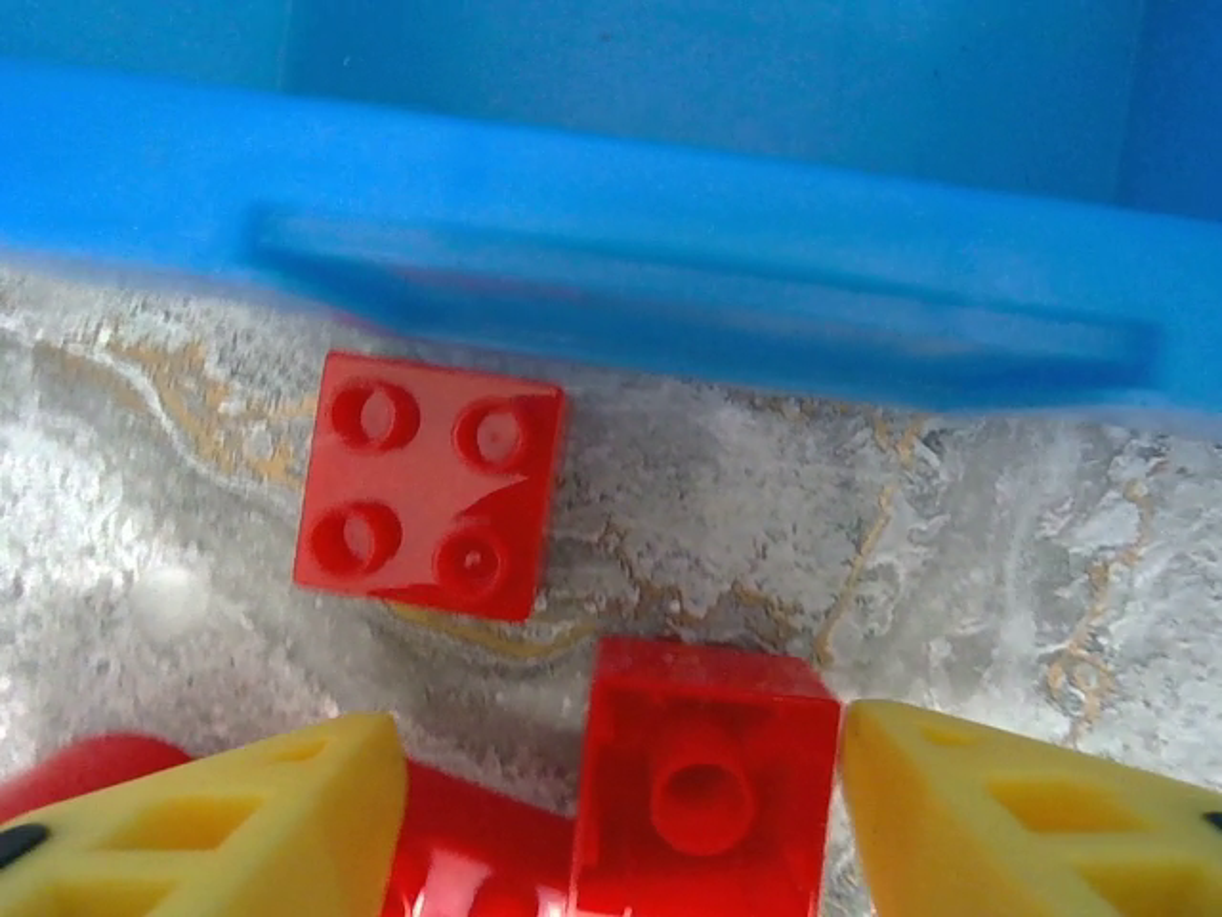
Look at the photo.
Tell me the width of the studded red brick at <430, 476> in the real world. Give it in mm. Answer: 31
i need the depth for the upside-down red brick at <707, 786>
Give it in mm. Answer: 96
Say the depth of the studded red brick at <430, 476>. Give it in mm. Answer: 95
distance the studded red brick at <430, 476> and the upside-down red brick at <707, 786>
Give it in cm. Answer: 5
